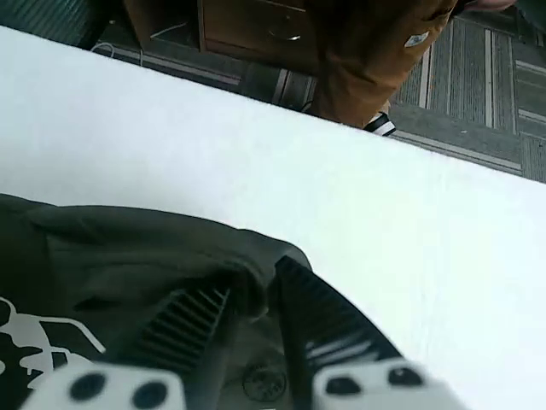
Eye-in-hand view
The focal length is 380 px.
Let me know the depth of the point at (36, 137).
0.29m
In the actual world, the point at (467, 142) is how far from the point at (36, 137)?
1.29m
the depth at the point at (184, 193)?
0.29m
Need the closer of the point at (519, 248) and the point at (177, 45) to the camera.
the point at (519, 248)
